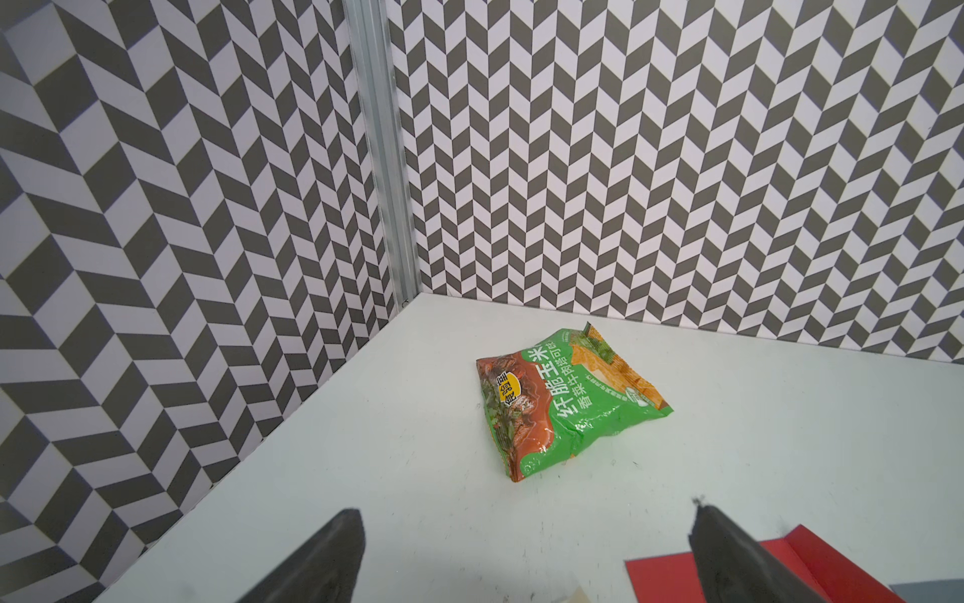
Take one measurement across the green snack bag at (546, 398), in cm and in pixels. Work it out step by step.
Actual size: about 13.5 cm
Opposite edges: (489, 424), (625, 363)
Apparent size = sqrt((625 - 489)^2 + (424 - 363)^2) = 149 px
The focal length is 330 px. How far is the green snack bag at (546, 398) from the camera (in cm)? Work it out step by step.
Depth = focal length * actual size / apparent size = 330 * 13.5 / 149 = 29.9 cm
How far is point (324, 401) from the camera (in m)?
0.320
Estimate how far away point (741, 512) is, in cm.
24.1
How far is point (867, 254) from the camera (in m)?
0.382
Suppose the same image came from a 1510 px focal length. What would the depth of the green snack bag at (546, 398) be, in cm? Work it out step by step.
Depth = focal length * actual size / apparent size = 1510 * 13.5 / 149 = 136.8 cm
